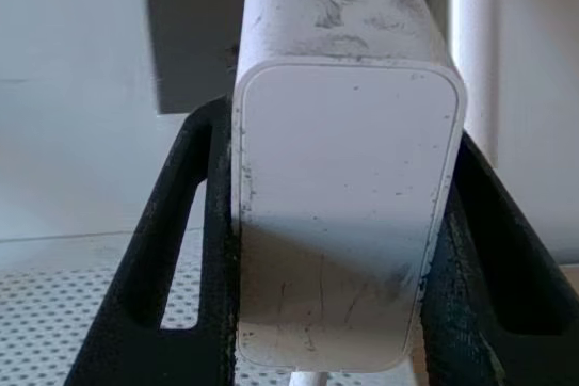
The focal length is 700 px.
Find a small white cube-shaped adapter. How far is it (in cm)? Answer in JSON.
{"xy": [351, 98], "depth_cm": 9.1}
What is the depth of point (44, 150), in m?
0.262
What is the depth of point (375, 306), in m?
0.109
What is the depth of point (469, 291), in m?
0.086
